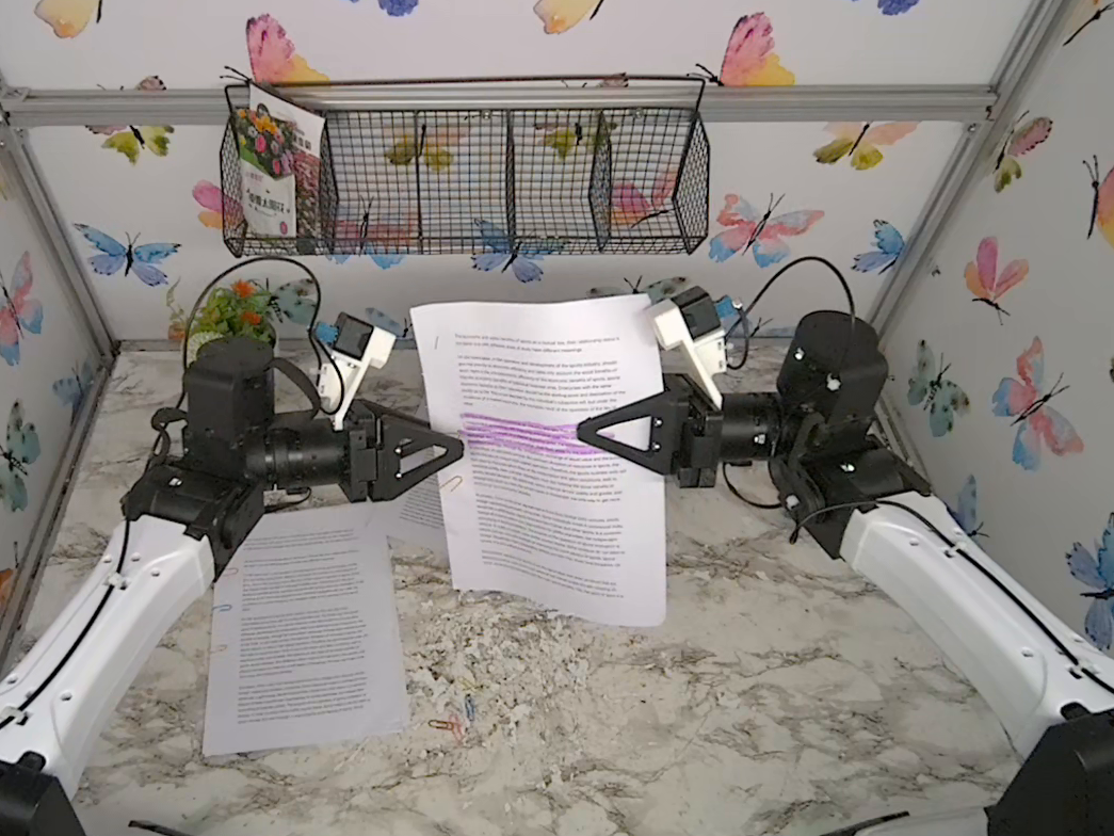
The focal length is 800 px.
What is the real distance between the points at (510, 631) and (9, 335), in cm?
74.1
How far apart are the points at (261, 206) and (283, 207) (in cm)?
3.3
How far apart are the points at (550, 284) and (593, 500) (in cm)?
57.1
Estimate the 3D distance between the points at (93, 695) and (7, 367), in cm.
72.2
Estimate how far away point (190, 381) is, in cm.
57.6
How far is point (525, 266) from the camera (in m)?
1.172
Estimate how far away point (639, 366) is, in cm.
64.2
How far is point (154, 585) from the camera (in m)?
0.513
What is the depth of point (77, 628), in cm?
47.8
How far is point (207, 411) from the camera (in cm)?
58.7
